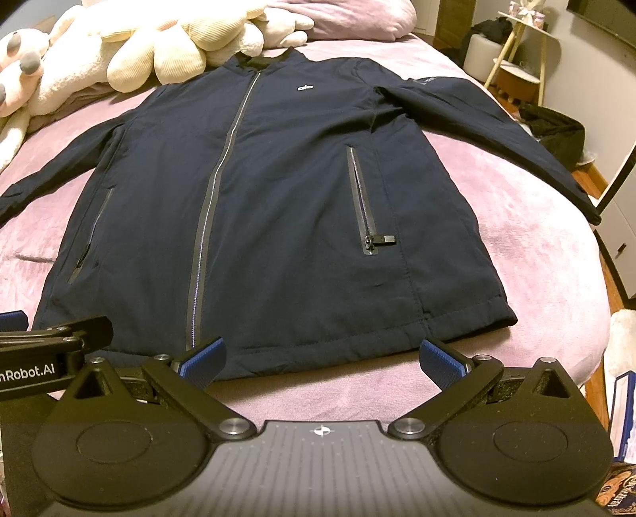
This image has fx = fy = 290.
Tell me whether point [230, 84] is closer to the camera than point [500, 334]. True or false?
false
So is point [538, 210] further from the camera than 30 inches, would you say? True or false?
false
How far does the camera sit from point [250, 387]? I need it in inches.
8.8
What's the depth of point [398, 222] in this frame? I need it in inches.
11.0
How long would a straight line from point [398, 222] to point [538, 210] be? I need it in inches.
8.8
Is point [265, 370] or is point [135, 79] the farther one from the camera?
point [135, 79]
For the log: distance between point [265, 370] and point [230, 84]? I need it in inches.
22.4
